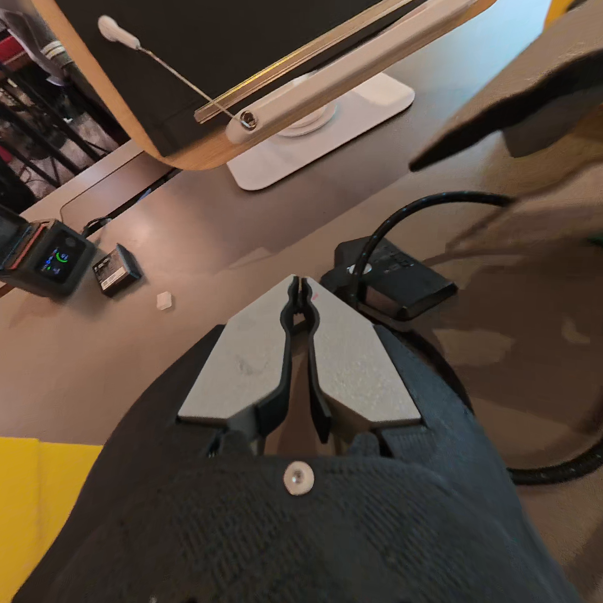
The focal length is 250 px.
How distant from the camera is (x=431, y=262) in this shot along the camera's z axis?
0.641 ft

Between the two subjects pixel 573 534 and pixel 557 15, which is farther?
pixel 557 15

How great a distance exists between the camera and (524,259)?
7.03 inches

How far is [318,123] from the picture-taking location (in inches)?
11.75

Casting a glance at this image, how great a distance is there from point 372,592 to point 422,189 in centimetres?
25.9

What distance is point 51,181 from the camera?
4.506 feet

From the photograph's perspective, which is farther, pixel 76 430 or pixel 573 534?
pixel 76 430

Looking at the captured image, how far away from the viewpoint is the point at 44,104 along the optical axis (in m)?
1.407

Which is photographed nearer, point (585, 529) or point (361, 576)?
point (361, 576)

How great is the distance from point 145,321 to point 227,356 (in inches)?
8.06

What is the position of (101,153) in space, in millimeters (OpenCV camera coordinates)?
(-1715, -1265, 2167)

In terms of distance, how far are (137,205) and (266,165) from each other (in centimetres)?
18.3

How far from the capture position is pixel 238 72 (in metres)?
0.176

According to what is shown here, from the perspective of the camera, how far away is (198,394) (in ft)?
0.230

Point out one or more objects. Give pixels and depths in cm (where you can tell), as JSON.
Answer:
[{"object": "thin braided HDMI cable", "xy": [407, 209]}, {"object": "black HDMI switch", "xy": [401, 280], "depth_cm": 14.5}, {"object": "black battery", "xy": [117, 274], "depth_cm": 26.7}, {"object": "lit screen", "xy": [55, 258], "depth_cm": 27.1}]

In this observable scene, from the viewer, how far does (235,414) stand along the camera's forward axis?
65 mm

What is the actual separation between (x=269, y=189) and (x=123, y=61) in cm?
14.7

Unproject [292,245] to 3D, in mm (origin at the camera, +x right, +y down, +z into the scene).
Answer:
(-8, -53, 239)
